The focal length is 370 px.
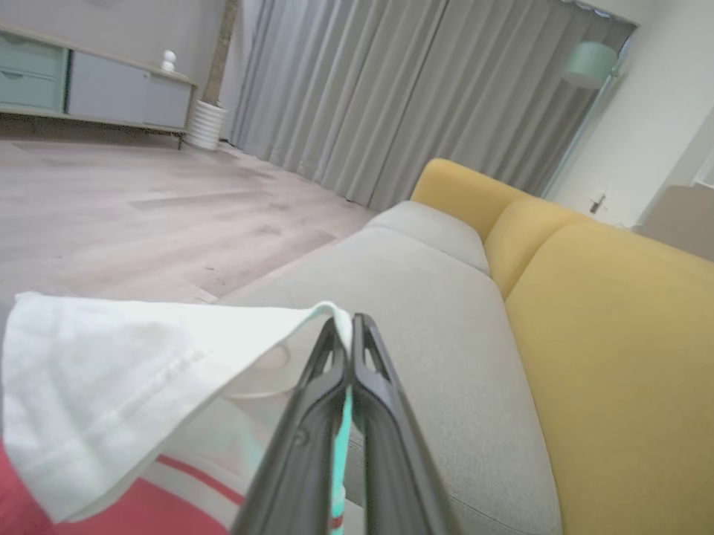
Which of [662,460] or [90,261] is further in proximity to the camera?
[90,261]

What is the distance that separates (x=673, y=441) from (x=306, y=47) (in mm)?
3765

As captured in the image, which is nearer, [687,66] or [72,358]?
[72,358]

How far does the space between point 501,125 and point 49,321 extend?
347.7 centimetres

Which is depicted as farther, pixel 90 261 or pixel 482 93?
pixel 482 93

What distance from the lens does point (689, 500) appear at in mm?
340

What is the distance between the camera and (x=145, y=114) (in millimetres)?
2323

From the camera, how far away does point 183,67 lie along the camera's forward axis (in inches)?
113.38

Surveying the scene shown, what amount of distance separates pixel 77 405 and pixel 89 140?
8.854 ft

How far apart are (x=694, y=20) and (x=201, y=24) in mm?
3072

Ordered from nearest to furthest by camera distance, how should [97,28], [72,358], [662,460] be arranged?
[72,358] < [662,460] < [97,28]

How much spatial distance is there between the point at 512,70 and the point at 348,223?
1802 millimetres

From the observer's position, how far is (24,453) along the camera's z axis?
0.09 metres

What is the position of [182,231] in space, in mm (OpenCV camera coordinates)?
(-733, -151, 1530)

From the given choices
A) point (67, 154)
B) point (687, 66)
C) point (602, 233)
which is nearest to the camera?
point (602, 233)

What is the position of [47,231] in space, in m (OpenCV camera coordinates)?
(-1.007, -0.119, 1.150)

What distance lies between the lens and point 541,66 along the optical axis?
296.5cm

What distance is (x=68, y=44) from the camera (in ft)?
5.73

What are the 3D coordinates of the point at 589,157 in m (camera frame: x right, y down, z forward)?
(1.436, -0.675, 2.345)

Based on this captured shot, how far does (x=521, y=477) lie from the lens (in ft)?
1.48

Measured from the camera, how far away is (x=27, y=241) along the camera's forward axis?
105.7cm

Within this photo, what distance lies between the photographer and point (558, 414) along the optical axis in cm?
61.7

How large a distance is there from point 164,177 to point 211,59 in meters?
1.46
